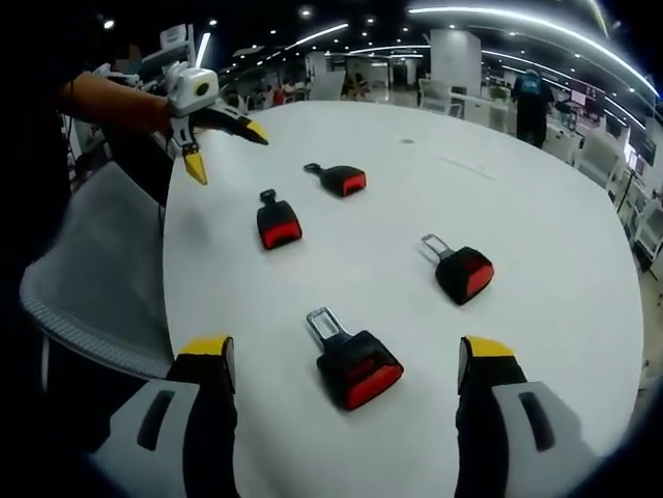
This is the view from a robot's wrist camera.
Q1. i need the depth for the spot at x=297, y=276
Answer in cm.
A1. 23.5 cm

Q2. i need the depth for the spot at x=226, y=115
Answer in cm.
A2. 26.1 cm

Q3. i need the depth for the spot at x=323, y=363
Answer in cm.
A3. 14.1 cm

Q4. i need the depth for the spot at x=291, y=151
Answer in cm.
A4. 55.5 cm

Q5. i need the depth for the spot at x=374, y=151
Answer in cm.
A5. 49.0 cm

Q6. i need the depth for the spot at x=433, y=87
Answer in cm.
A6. 204.4 cm

